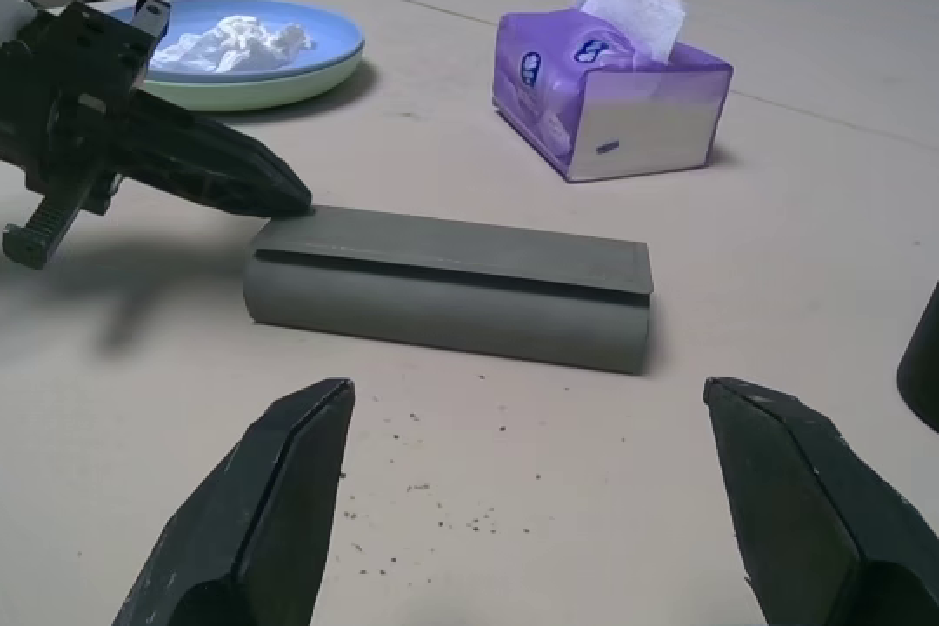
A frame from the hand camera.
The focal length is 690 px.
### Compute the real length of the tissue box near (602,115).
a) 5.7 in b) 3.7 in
a)

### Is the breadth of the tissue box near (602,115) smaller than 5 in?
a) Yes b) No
a)

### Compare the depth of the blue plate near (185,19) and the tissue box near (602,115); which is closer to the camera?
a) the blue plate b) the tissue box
b)

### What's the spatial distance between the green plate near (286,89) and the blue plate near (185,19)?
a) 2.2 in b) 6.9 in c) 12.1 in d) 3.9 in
b)

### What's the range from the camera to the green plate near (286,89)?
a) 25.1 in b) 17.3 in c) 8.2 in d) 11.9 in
b)

